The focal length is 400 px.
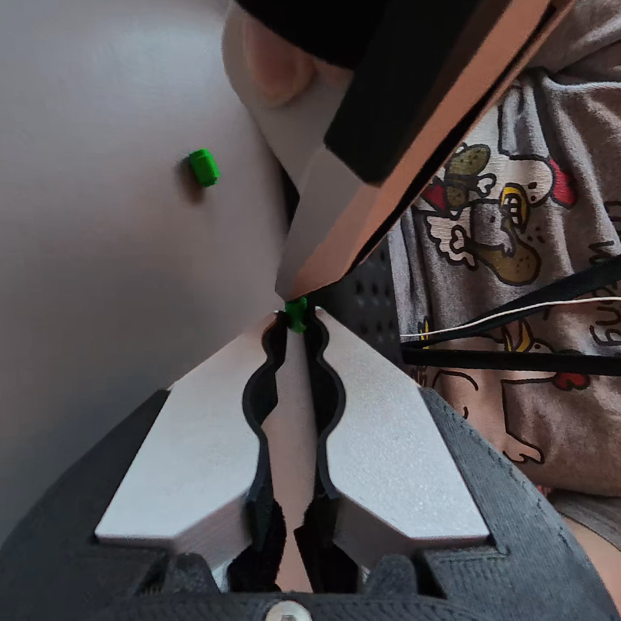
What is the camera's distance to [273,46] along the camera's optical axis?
0.287 ft

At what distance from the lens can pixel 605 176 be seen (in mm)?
277

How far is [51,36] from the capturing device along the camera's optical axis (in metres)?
0.10

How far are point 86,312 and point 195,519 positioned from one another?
62mm

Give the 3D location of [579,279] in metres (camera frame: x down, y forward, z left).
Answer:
(-0.018, 0.274, -0.178)

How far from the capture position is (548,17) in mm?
89

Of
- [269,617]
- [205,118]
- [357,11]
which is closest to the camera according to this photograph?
[269,617]

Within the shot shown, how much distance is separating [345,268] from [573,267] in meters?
0.24

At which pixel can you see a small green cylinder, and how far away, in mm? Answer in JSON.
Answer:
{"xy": [204, 168], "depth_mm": 139}

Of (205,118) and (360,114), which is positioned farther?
(205,118)

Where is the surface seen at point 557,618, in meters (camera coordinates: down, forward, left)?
(0.042, 0.051, -0.033)

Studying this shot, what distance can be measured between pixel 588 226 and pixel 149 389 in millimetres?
291

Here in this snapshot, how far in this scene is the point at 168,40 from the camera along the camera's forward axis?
0.14 metres

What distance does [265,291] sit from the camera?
0.555 ft

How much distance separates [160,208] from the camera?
0.13m

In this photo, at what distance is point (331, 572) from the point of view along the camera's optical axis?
0.17 m

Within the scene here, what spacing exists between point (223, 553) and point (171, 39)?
0.16 metres

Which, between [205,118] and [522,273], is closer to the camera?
[205,118]
